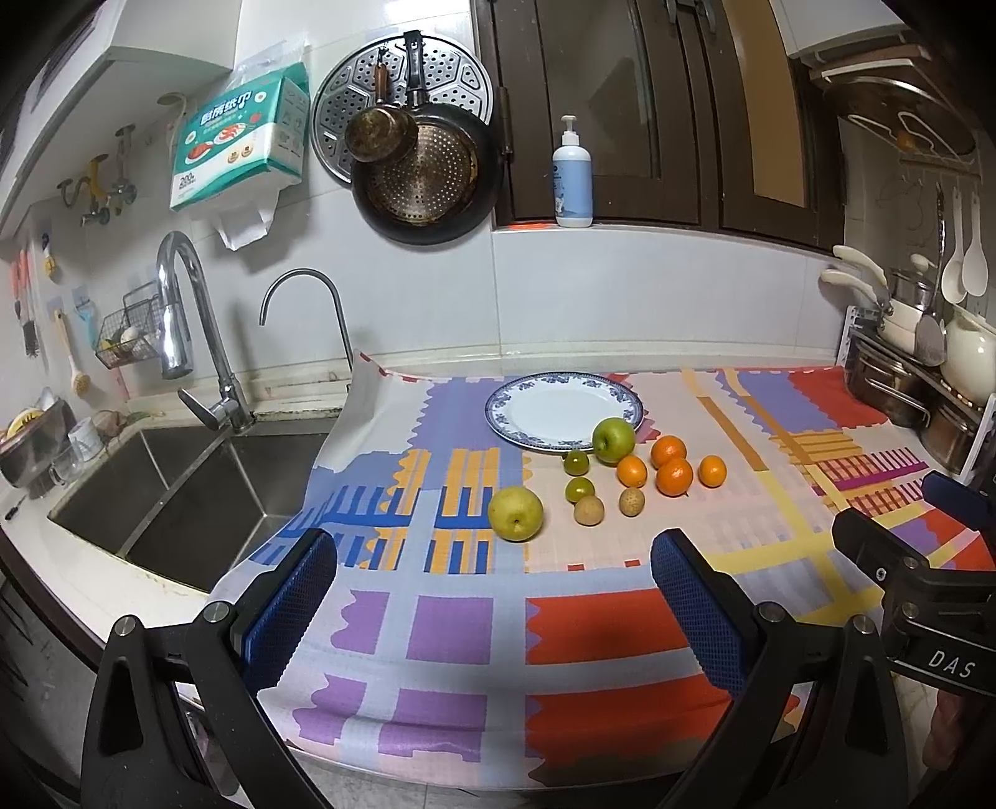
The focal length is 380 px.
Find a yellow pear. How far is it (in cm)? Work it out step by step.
Pixel: (515, 514)
Endpoints: (514, 486), (517, 542)
Apparent span = sqrt((517 - 514)**2 + (542 - 486)**2) = 56 px
Physical span ~ 5.1 cm
Depth = focal length * physical span / apparent span = 380 * 5.1 / 56 = 34.6 cm
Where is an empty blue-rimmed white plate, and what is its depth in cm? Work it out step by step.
Pixel: (564, 408)
Endpoints: (485, 417), (644, 409)
Apparent span = sqrt((644 - 485)**2 + (417 - 409)**2) = 159 px
Physical span ~ 22.1 cm
Depth = focal length * physical span / apparent span = 380 * 22.1 / 159 = 52.8 cm
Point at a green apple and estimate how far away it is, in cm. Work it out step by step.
Pixel: (614, 439)
Endpoints: (594, 453), (631, 425)
Apparent span = sqrt((631 - 594)**2 + (453 - 425)**2) = 46 px
Physical span ~ 5.1 cm
Depth = focal length * physical span / apparent span = 380 * 5.1 / 46 = 42.1 cm
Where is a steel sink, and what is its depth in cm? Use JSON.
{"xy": [169, 492], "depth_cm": 44.7}
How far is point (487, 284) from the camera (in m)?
0.572
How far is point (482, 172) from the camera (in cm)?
44.8
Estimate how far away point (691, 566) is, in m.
0.083
